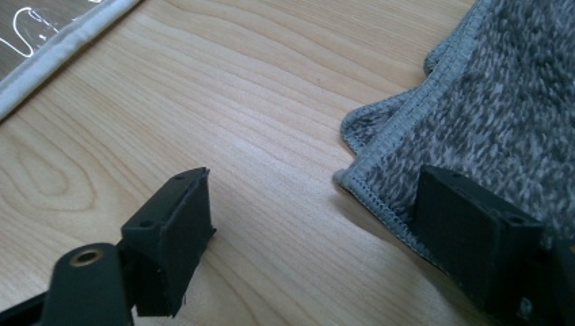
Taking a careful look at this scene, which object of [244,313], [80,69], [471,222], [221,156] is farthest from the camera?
[80,69]

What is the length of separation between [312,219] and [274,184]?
0.020 m

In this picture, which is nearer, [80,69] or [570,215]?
[570,215]

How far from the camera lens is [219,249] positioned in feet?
0.326

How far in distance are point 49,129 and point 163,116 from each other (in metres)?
0.048

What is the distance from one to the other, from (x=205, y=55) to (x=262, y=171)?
0.248 feet

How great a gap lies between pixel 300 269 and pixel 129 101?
0.106m

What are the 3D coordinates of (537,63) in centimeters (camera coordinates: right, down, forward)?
(9.2, -3.7, 10.7)

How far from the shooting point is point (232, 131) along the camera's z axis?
0.126m

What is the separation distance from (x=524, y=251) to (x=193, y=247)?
0.245 feet

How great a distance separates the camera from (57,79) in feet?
0.462

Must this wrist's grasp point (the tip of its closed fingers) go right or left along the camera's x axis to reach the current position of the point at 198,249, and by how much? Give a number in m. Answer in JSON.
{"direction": "left", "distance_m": 0.034}

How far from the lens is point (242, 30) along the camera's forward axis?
16.2cm

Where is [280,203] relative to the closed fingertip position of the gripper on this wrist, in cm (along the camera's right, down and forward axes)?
(-1.1, 0.8, -0.4)

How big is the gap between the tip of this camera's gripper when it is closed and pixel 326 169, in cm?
0.9

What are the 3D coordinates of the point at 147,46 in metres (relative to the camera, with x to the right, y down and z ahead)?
(-0.073, -0.061, 0.154)

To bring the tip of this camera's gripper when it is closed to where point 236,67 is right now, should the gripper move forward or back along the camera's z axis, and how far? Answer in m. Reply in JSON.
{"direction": "forward", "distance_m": 0.034}

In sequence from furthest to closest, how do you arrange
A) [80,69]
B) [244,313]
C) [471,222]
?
1. [80,69]
2. [244,313]
3. [471,222]

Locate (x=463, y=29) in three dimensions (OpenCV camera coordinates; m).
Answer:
(0.074, -0.056, 0.123)

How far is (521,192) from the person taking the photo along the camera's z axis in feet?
0.292

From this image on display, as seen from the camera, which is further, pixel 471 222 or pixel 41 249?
pixel 41 249

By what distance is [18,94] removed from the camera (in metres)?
0.130

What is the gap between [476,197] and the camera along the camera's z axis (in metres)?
0.068

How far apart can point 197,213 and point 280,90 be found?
79 mm

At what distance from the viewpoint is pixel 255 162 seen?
11.8 cm

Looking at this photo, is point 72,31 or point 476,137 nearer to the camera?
point 476,137

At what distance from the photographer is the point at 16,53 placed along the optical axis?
0.492ft
